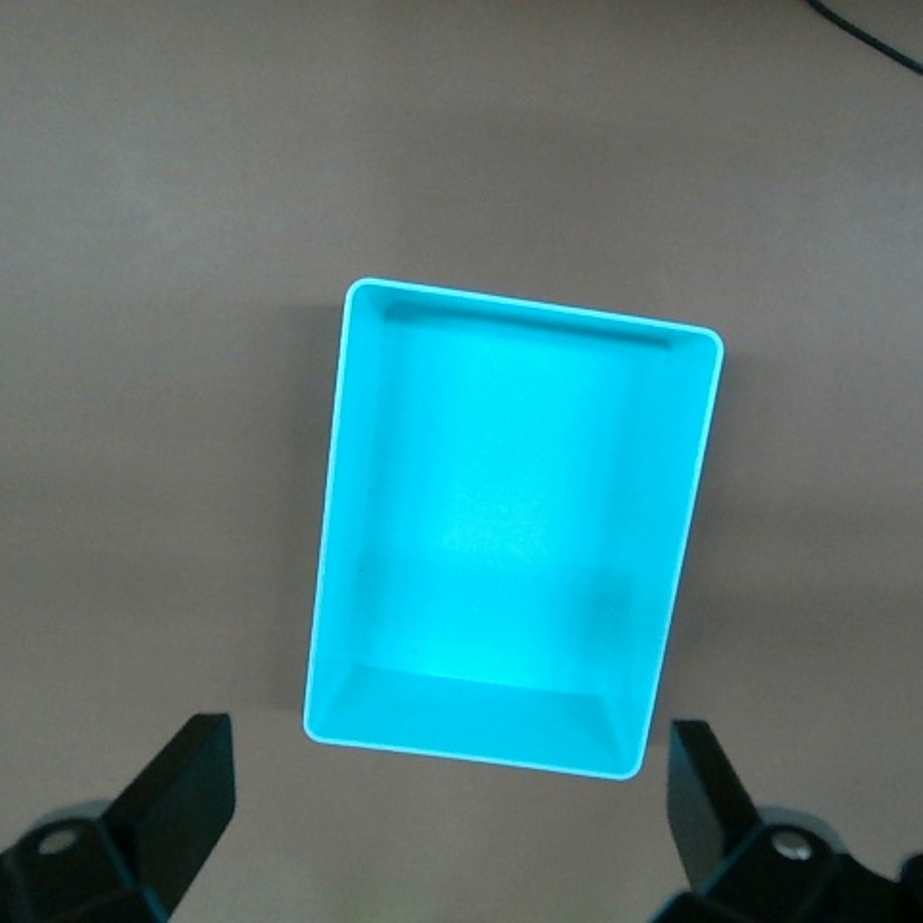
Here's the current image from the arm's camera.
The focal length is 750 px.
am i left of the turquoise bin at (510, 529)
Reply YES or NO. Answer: YES.
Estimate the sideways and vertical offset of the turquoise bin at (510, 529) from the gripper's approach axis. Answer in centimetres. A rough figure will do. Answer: Right 2 cm, down 4 cm.
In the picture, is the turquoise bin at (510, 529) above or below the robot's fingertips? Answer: Above.
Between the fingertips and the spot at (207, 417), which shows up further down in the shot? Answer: The fingertips.
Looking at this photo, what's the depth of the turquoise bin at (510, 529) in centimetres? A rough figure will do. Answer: ~58 cm.
